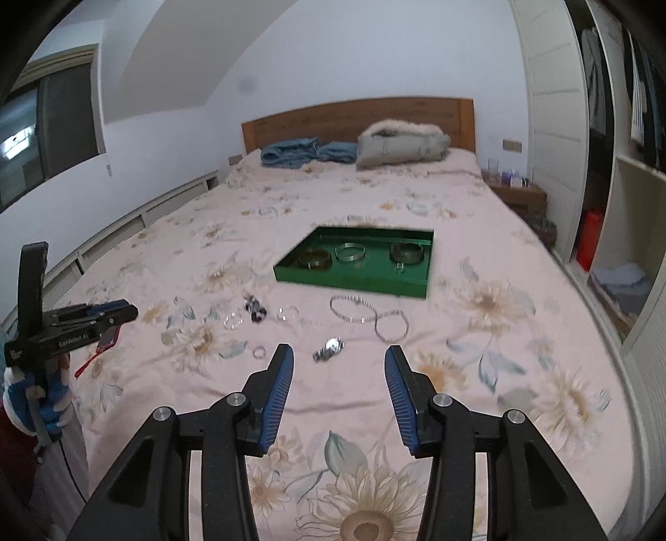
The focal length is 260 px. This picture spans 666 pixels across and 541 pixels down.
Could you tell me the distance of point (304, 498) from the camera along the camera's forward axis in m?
0.19

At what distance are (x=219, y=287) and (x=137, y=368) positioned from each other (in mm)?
255

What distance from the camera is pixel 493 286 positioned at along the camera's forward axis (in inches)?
15.91

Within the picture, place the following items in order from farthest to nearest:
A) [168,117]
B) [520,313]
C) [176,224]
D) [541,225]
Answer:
1. [168,117]
2. [541,225]
3. [176,224]
4. [520,313]

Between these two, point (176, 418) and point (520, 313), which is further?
point (520, 313)

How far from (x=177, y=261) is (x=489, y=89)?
84.23 inches

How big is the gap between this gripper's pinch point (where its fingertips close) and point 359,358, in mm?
218

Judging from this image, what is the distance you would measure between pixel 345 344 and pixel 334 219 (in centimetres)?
49.3

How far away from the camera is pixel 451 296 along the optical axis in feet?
1.33

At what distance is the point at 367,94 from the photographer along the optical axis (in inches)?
59.24

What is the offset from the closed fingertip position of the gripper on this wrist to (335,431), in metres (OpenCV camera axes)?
(-0.005, 0.129, 0.125)

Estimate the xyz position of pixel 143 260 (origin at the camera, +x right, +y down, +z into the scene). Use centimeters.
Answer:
(-73.7, -8.9, 76.6)

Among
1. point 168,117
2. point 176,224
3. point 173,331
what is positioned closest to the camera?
point 173,331

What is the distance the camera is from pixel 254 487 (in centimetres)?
19.9

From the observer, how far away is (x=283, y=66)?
1.49 meters

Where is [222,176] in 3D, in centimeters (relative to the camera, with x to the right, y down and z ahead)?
(-116.0, -107.5, 223.5)

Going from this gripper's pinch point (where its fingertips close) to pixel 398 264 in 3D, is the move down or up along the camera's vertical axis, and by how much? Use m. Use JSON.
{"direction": "up", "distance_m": 0.077}

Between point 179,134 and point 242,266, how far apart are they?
6.680 feet

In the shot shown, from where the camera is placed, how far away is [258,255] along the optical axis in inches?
24.68

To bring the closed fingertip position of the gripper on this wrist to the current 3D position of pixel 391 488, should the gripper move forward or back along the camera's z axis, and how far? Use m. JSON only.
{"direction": "forward", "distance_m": 0.059}

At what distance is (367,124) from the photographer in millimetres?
1608

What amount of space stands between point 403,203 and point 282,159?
43.97 inches

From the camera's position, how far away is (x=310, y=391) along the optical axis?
30.3cm

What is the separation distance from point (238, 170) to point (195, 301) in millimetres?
1547

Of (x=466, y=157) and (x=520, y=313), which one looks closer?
(x=520, y=313)

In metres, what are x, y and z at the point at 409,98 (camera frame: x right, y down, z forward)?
(0.502, -1.315, 1.419)

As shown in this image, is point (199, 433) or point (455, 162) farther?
point (455, 162)
